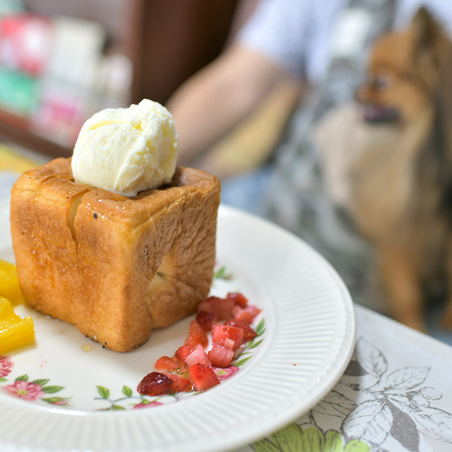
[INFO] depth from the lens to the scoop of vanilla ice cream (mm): 389
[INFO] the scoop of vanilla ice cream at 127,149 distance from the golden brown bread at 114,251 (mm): 61
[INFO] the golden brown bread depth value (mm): 371
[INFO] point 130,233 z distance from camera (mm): 365
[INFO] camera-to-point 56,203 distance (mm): 387
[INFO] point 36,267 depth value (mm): 416
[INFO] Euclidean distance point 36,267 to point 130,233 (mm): 86
